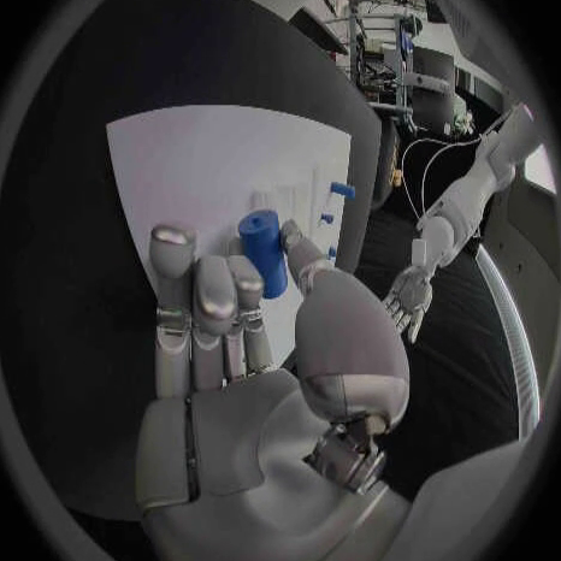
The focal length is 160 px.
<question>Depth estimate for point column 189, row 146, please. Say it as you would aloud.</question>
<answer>nine centimetres</answer>
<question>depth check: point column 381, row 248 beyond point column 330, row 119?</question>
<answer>yep</answer>
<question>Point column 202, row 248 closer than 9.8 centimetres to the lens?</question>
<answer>nope</answer>
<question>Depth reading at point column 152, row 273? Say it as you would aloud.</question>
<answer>ten centimetres</answer>
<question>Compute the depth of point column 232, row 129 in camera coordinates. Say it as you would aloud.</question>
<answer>eleven centimetres</answer>
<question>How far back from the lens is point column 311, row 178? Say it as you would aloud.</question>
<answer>twenty-one centimetres</answer>
